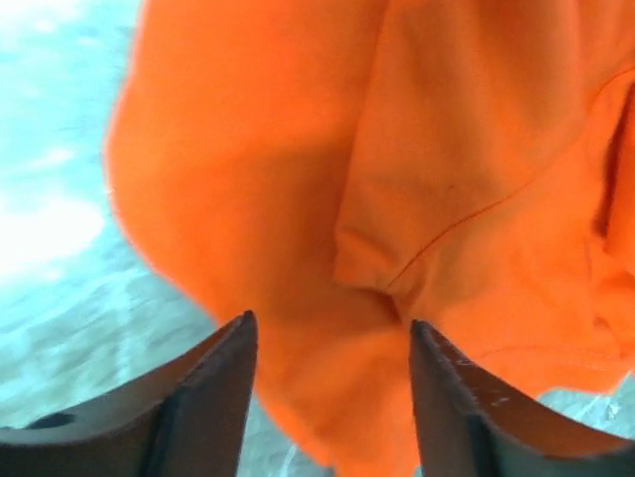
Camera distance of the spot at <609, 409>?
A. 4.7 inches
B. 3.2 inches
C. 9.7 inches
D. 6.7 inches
C

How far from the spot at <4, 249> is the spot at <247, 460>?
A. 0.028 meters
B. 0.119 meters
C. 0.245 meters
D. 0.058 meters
B

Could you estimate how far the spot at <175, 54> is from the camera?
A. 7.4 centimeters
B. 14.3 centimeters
B

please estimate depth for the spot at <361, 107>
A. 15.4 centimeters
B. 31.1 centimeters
A

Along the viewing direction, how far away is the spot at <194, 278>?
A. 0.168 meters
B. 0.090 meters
A

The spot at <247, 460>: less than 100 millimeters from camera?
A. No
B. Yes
A

